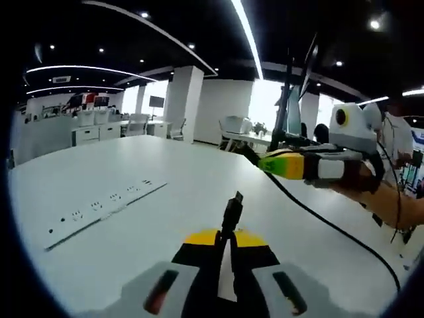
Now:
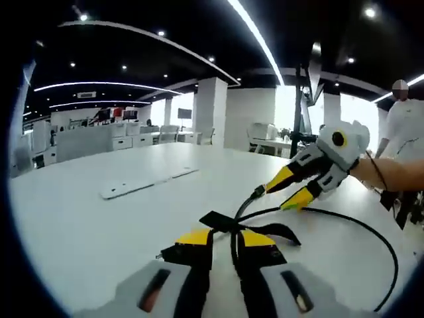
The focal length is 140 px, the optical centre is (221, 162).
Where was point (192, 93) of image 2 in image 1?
[167, 81]
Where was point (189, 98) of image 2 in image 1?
[163, 86]
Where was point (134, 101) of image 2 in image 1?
[107, 87]
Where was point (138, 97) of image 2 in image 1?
[112, 83]
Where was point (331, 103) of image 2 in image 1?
[309, 102]
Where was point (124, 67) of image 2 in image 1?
[101, 50]
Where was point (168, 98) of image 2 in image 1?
[142, 85]
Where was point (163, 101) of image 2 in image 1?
[137, 87]
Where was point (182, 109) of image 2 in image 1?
[154, 97]
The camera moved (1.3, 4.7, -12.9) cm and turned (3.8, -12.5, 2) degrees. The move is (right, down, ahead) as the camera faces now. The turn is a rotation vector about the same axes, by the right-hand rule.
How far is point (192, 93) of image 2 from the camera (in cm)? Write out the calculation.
In image 1: (167, 81)
Lens distortion: too large to triangulate
Depth by eye ≈ 560.5 cm
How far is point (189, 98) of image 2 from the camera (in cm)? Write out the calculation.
In image 1: (163, 86)
Lens distortion: too large to triangulate
Depth by eye ≈ 567.9 cm
